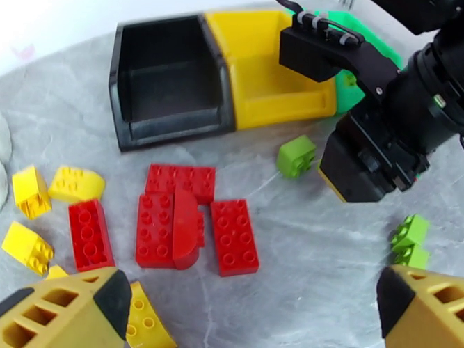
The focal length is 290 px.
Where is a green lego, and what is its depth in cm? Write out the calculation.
Pixel: (295, 156)
Edges: (278, 168), (315, 144)
Size in the image = √((315 − 278)² + (168 − 144)²) = 44 px
Real size ≈ 4.4 cm
Depth = focal length × real size ÷ size in the image = 290 × 4.4 ÷ 44 = 29.0 cm
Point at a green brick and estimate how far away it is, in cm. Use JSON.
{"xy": [415, 257], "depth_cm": 21.2}
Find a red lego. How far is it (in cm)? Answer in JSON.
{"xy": [86, 216], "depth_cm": 22.1}
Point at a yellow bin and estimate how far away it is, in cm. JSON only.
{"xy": [293, 95], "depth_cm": 31.4}
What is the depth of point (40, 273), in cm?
18.3
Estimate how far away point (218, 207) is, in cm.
24.2
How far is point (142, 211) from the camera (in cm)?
22.9
